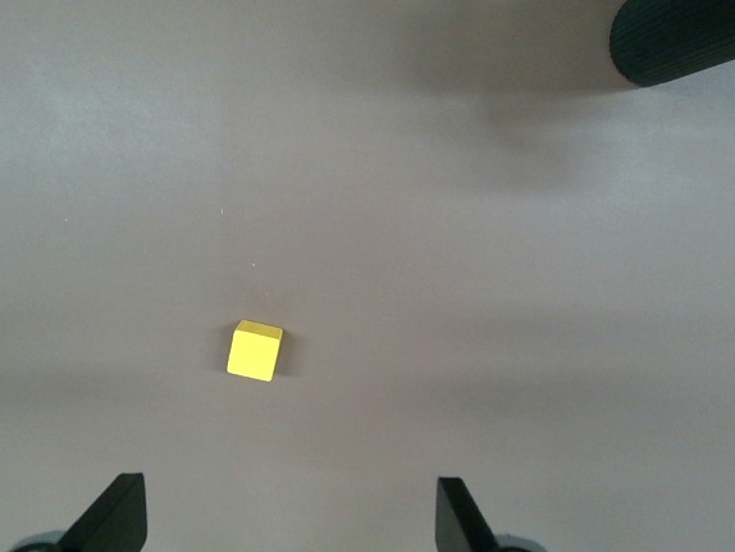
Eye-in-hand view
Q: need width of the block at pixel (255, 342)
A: 49 mm
